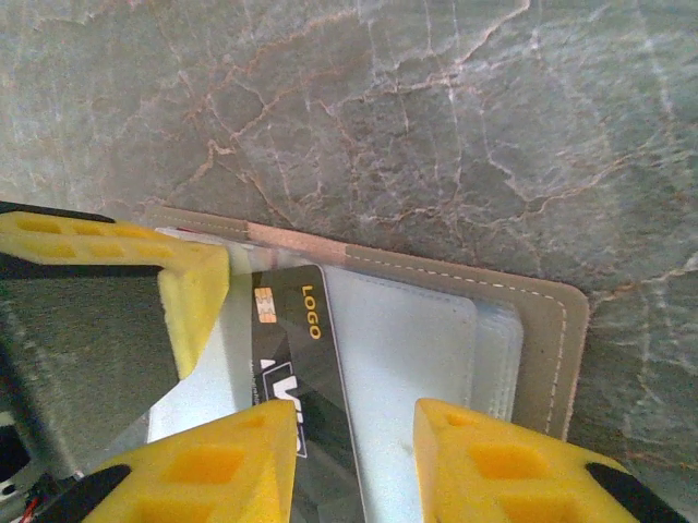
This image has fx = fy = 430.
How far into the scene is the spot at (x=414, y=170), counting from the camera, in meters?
0.103 m
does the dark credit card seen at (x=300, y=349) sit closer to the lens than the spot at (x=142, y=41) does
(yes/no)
yes
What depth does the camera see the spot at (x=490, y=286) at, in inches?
3.8 in
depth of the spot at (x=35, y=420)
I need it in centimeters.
9.1 cm
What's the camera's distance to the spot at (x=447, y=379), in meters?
0.100 m
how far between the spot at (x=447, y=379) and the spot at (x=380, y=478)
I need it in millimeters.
37 mm
